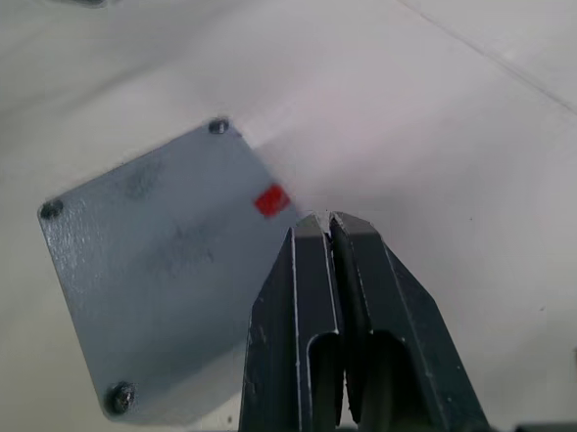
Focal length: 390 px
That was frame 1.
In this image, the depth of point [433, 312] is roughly 6 cm.
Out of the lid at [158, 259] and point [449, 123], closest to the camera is the lid at [158, 259].
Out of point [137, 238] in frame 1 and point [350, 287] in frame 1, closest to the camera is point [350, 287] in frame 1.
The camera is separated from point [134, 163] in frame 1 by 14 cm.
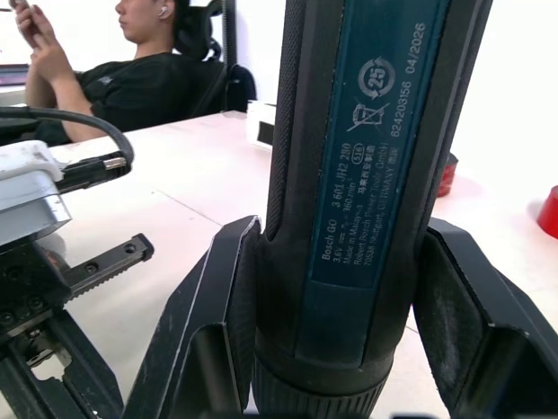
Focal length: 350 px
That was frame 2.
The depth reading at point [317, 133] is 6 cm.
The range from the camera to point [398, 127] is 6 cm.
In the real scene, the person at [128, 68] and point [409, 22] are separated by 102 cm, point to point.
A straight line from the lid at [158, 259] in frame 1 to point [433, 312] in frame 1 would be 8 cm long.
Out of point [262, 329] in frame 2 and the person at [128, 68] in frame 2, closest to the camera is point [262, 329] in frame 2.
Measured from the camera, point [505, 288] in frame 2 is 6 cm away.
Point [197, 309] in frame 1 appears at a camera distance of 10 cm.
